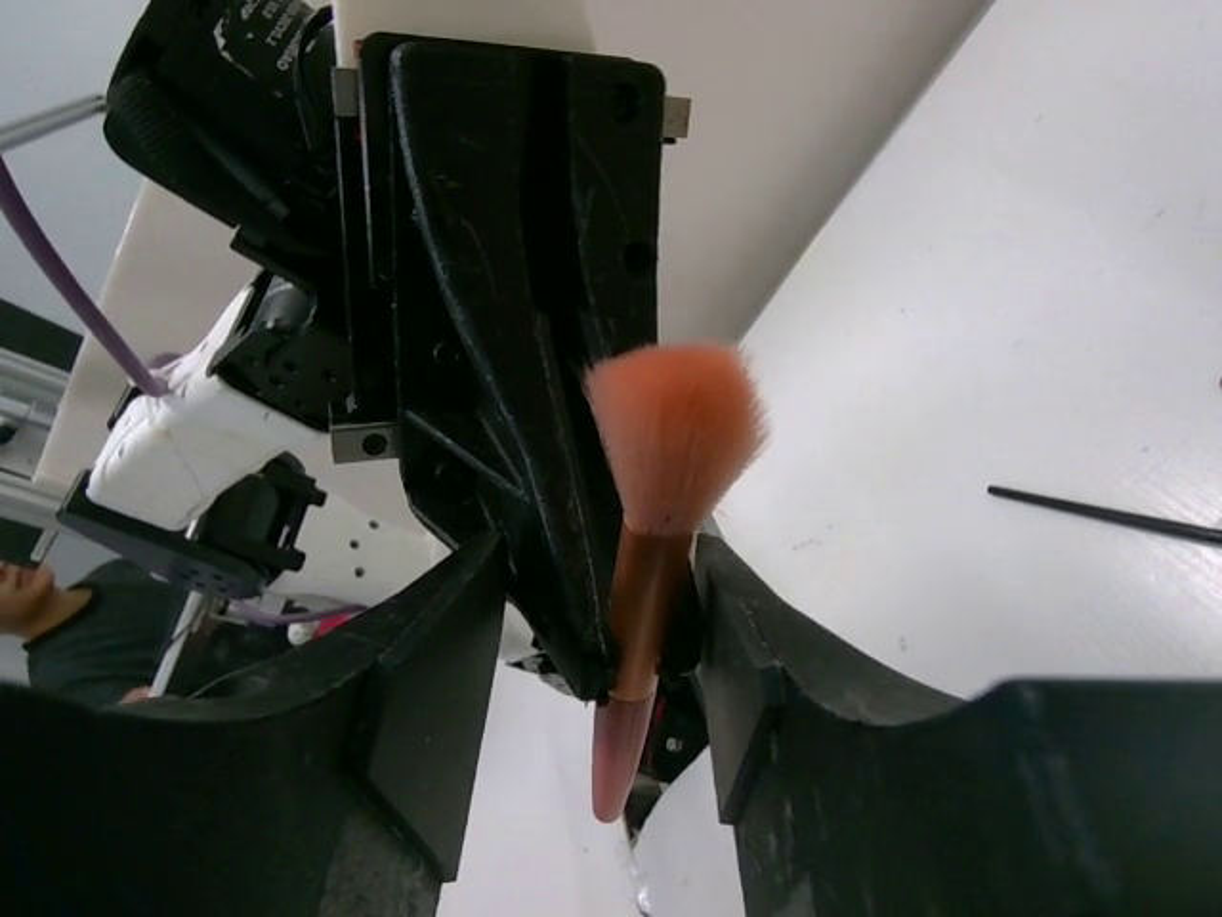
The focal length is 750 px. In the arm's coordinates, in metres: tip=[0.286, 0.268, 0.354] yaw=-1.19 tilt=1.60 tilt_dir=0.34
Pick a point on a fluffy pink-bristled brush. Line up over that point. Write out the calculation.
Fluffy pink-bristled brush: at (676, 409)
Going straight down, the gripper lands at: (598, 549)
Gap right in the image ≈ 0.050 m
Gap up in the image ≈ -0.016 m (as if seen from straight overhead; perspective puts the point's pixel above the landing spot)
Image right, in the arm's axes = (cos(yaw), sin(yaw)) = (cos(-1.19), sin(-1.19)) = (0.372, -0.928)
Image up, in the arm's axes = (-sin(yaw), cos(yaw)) = (0.928, 0.372)
Move = gap right × image right + gap up × image up = 0.050 × (0.372, -0.928) + (-0.016) × (0.928, 0.372) = (0.004, -0.052) m
Target = tip + move = (0.286, 0.268) + (0.004, -0.052) = (0.290, 0.216) m
Distance to move = √(0.004² + (-0.052)²) = 0.052 m
Already lined up (within 0.02 m)? 0.052 ≥ 0.02, so no
